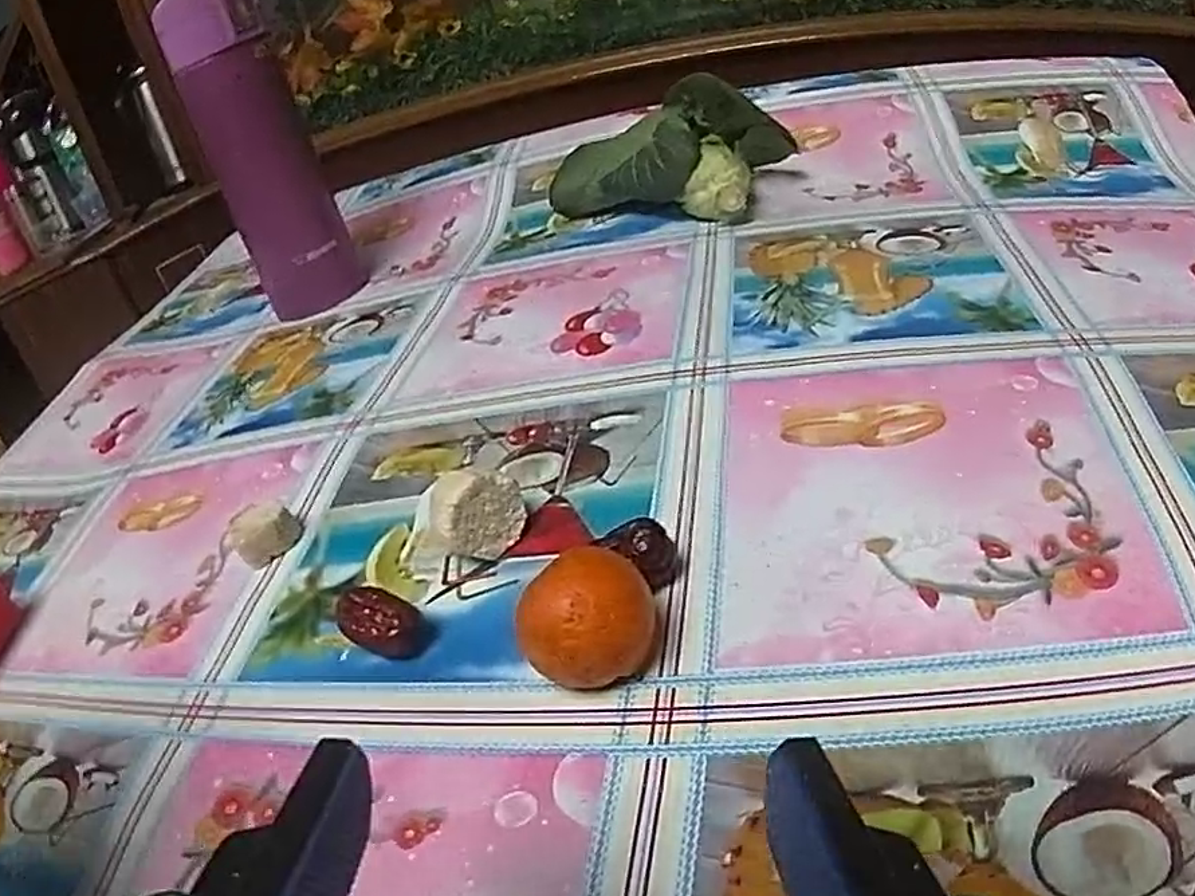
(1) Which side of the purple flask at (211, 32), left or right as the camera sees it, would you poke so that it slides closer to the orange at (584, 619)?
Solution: Left.
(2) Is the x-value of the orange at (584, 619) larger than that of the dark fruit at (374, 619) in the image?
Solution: Yes.
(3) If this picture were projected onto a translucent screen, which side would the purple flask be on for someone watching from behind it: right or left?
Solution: Right.
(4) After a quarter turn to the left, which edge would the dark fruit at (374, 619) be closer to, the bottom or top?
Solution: Bottom.
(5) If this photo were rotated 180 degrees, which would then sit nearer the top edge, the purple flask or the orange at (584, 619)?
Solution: The orange.
